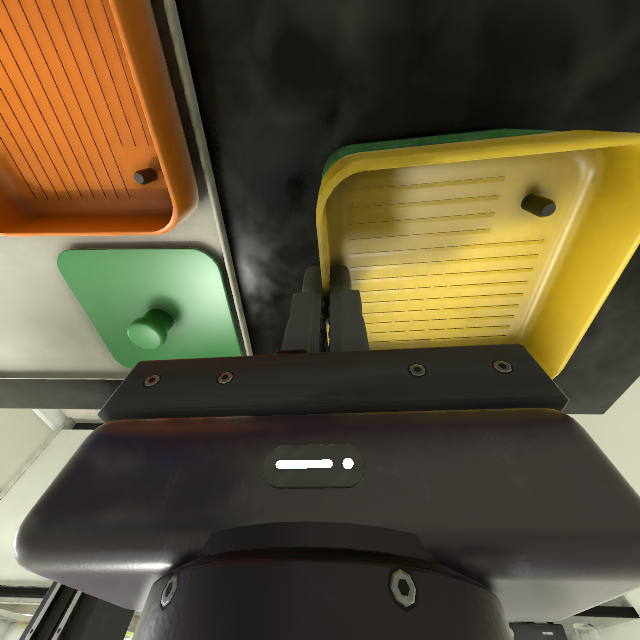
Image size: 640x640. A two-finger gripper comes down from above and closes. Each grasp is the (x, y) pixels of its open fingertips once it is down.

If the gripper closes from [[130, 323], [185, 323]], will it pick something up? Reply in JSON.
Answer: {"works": true}

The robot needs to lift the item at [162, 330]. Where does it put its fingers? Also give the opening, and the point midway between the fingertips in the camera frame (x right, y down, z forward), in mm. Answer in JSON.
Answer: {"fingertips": [[128, 304], [183, 338]], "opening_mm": 52, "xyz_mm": [-145, 2, 247]}

